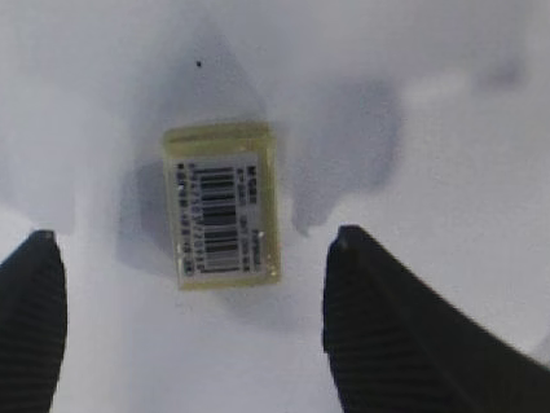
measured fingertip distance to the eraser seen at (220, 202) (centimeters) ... 1.1
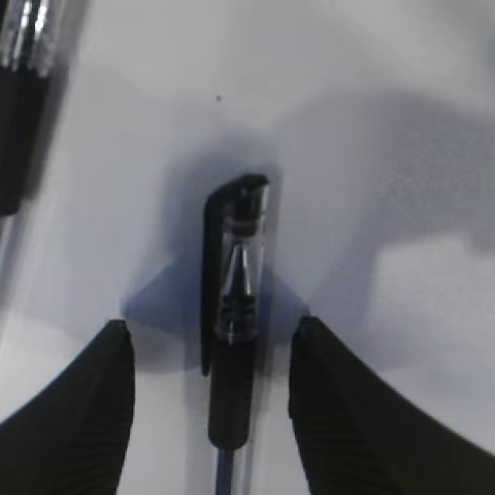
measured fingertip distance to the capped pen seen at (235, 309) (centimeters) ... 1.5
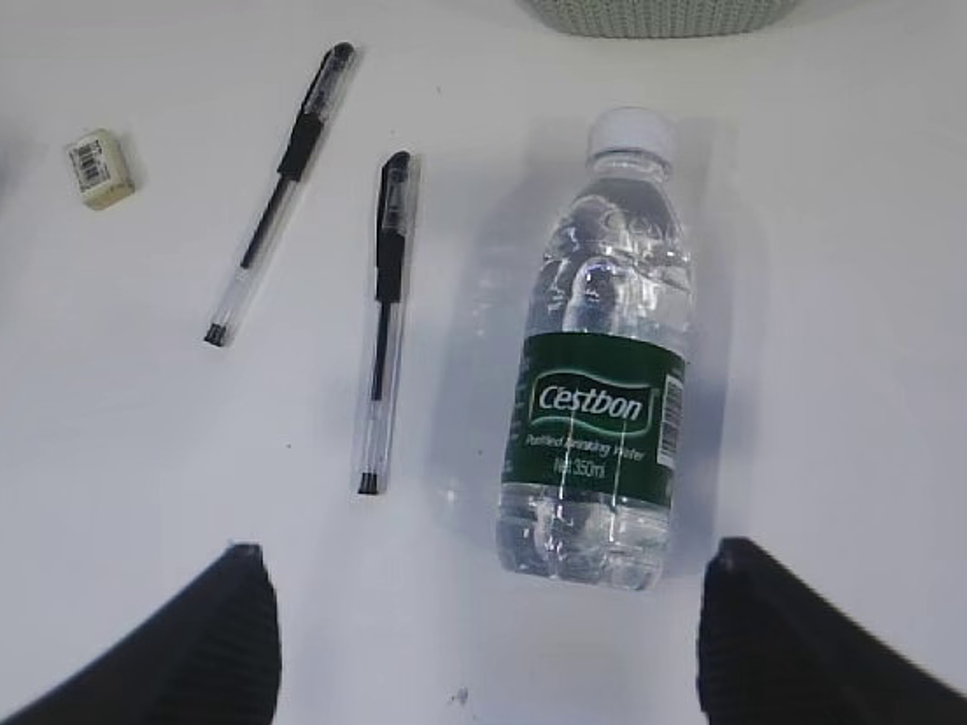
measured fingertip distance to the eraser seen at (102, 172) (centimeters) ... 35.1
